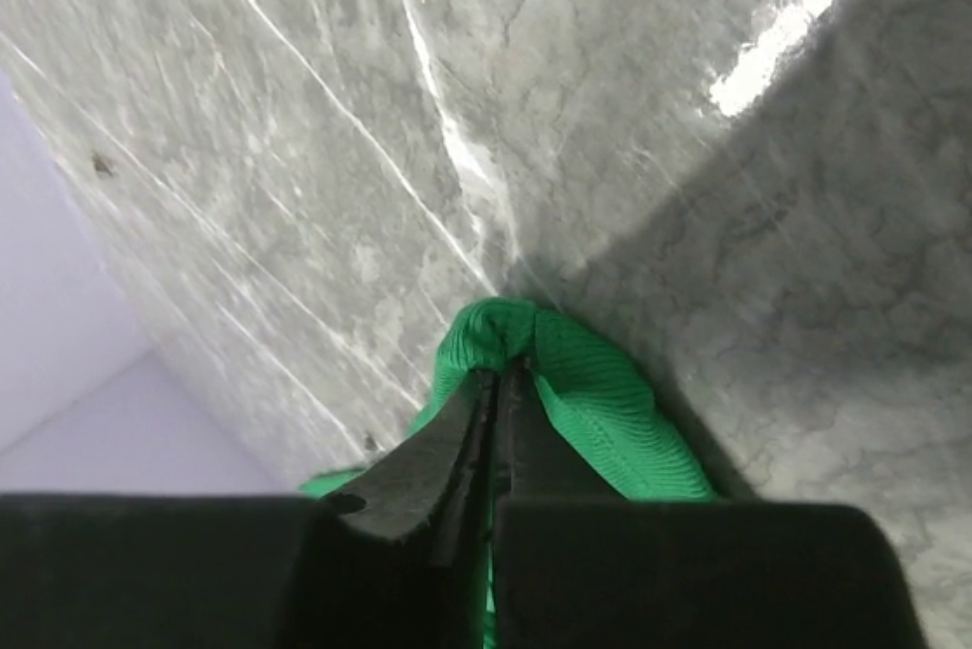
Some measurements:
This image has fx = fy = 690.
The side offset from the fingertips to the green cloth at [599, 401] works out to 2 centimeters to the right.
